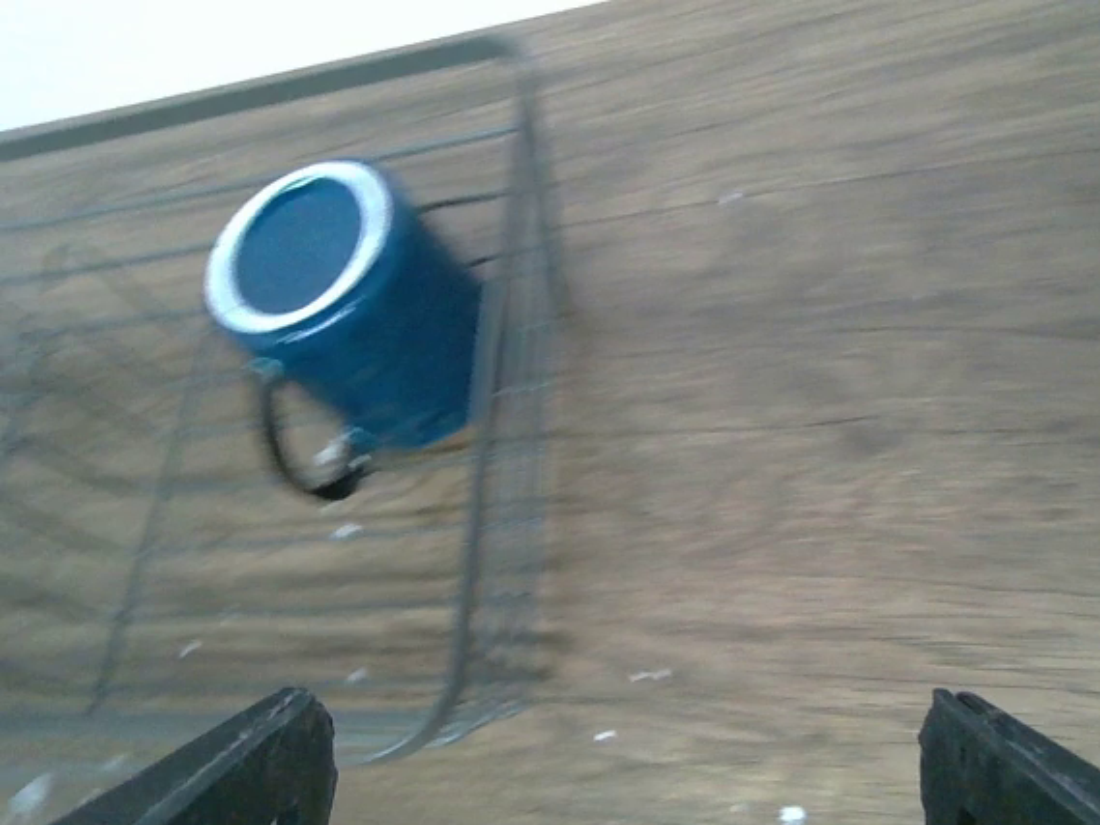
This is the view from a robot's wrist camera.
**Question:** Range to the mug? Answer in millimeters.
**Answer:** 256

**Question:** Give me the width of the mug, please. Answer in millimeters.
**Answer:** 84

